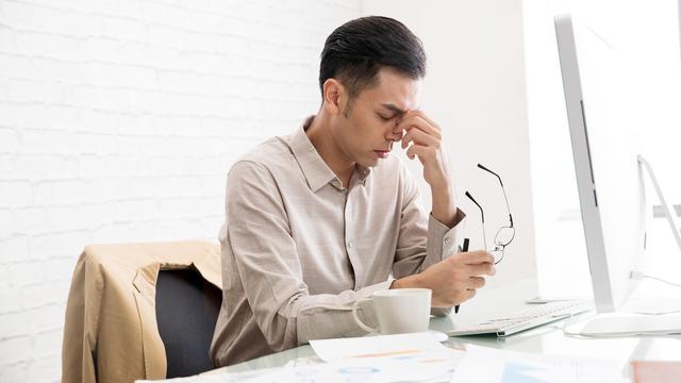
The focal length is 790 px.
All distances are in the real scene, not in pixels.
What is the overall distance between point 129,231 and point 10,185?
18.4 inches

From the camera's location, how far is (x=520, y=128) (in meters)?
3.49

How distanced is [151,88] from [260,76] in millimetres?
590

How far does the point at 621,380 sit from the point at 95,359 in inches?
35.1

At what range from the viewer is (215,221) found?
9.85 feet

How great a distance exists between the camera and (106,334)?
1335 mm

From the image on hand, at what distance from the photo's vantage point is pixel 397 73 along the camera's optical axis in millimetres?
1589

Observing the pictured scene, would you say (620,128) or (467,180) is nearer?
(620,128)

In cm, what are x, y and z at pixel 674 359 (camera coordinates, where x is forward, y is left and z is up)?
(102, -43, -22)

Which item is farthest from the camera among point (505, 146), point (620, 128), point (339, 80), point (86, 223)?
point (505, 146)

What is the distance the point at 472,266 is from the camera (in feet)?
4.13

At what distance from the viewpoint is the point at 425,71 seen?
5.38ft

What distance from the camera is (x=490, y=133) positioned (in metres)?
3.56

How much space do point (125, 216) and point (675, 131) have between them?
2.30 m

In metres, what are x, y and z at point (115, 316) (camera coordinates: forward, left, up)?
(1.33, 0.38, -0.21)

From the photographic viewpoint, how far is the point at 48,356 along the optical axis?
2359 millimetres

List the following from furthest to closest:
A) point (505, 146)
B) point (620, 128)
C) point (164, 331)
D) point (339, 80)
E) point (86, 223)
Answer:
1. point (505, 146)
2. point (86, 223)
3. point (339, 80)
4. point (164, 331)
5. point (620, 128)

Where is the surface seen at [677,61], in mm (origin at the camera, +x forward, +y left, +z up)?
(3373, -1445, 559)

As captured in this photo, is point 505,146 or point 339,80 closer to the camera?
point 339,80

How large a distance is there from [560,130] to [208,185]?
1.67m

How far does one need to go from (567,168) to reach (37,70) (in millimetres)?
2349

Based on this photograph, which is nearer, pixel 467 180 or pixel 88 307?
pixel 88 307

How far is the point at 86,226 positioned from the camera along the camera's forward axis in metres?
2.50
